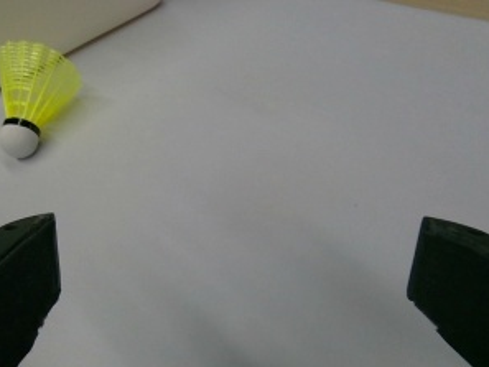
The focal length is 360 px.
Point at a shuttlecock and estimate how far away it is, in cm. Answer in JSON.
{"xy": [30, 92], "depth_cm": 26.5}
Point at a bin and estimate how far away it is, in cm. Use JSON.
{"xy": [15, 25], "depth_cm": 31.4}
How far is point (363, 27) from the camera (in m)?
0.33
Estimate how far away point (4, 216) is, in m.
0.24
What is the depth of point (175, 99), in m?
0.29
